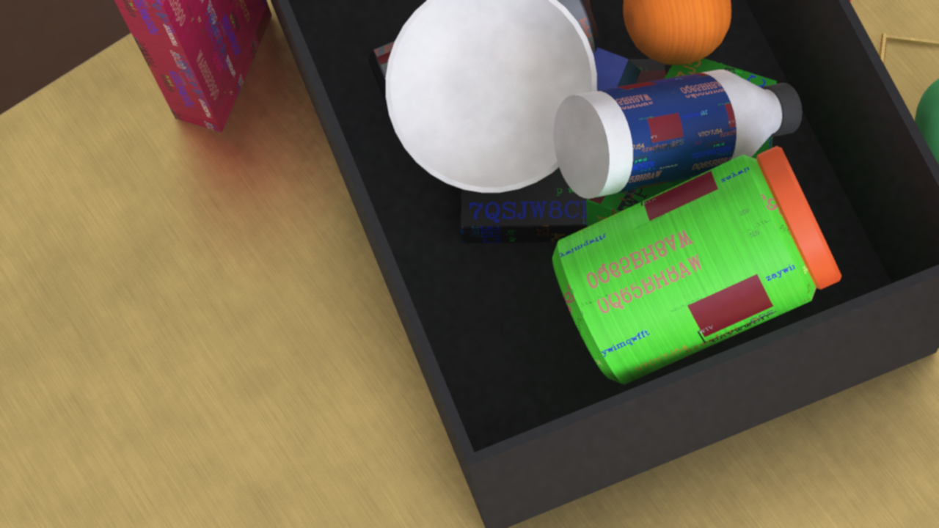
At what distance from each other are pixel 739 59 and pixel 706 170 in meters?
0.21

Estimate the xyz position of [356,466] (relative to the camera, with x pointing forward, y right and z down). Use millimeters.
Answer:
(1161, -70, 126)

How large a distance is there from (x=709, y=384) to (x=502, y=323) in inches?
7.85

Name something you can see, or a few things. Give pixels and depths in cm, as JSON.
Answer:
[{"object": "bowl", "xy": [486, 88], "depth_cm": 110.6}]

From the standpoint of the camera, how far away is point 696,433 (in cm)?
111.0

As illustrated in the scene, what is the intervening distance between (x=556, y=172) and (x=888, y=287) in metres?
0.26

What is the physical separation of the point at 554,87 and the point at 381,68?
0.341 ft

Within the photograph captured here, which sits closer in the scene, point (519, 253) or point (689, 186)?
point (689, 186)

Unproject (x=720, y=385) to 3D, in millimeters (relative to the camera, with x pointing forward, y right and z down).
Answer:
(1031, 139, 67)

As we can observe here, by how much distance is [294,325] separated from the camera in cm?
119.6

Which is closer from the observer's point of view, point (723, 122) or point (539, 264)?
point (723, 122)

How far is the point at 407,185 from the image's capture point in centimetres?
122.2

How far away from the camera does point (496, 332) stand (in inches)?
46.54

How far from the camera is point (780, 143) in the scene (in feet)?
3.98

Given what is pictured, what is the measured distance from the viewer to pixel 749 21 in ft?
4.09

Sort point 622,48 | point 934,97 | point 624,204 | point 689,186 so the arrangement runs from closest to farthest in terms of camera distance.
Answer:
1. point 689,186
2. point 624,204
3. point 934,97
4. point 622,48

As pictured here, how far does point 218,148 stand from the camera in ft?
4.08

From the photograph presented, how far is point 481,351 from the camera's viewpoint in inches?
46.39
